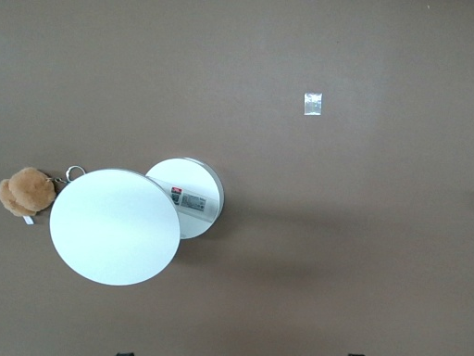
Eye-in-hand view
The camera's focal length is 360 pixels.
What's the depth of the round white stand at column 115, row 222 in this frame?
About 34 cm.
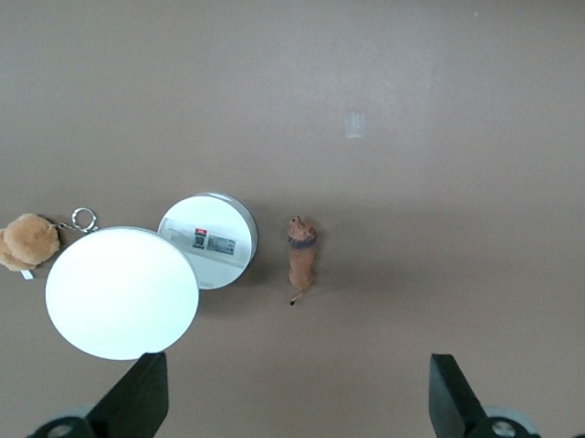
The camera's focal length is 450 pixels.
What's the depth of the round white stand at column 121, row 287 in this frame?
About 36 cm.
